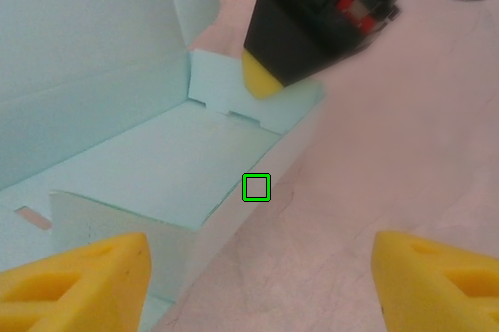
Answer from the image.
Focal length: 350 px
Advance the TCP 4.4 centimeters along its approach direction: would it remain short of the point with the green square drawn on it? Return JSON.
{"value": true}
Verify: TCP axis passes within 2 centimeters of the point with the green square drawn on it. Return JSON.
{"value": false}
